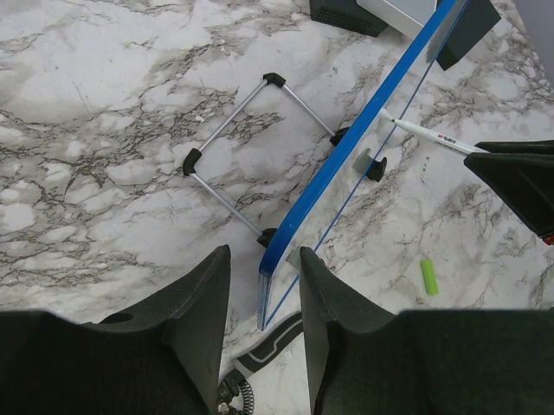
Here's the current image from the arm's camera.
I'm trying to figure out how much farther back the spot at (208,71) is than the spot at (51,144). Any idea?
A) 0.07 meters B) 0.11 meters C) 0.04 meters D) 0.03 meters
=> A
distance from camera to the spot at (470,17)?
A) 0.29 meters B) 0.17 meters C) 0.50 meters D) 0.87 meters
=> C
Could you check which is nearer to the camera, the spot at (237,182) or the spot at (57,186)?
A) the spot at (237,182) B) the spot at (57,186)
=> B
